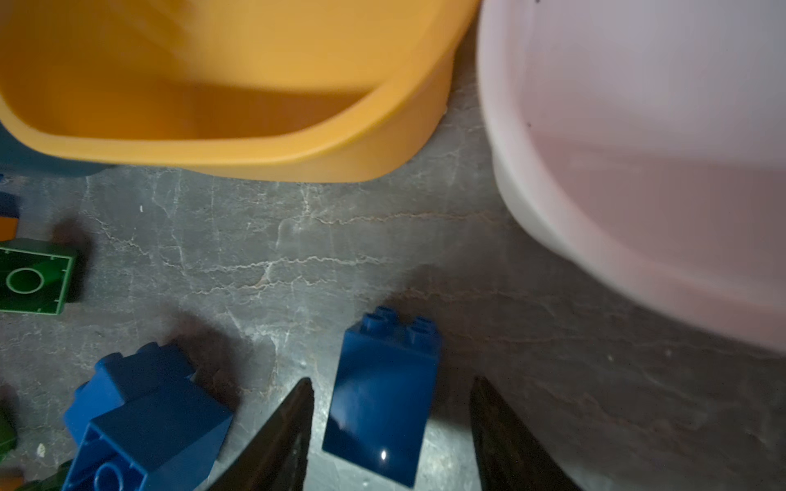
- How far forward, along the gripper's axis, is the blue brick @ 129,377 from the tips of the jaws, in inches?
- Counting only the direction the gripper points, the blue brick @ 129,377 is ahead of the jaw tips by 0.9 in.
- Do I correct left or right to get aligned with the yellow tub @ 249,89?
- Relative to my fingers, the yellow tub @ 249,89 is on my left.
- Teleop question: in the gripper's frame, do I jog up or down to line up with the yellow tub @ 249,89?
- In the gripper frame, the vertical direction toward the yellow tub @ 249,89 is up.
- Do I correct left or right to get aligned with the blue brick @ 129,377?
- For alignment with the blue brick @ 129,377, the direction of travel is left.
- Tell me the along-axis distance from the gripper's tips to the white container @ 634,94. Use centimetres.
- In the gripper's forward direction, the gap from the tips to the white container @ 634,94 measures 5.1 cm.
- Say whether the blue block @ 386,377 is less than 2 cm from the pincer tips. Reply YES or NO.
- YES
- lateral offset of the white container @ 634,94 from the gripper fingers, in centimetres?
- Compared with the fingertips, the white container @ 634,94 sits off to the side by 9.3 cm right.
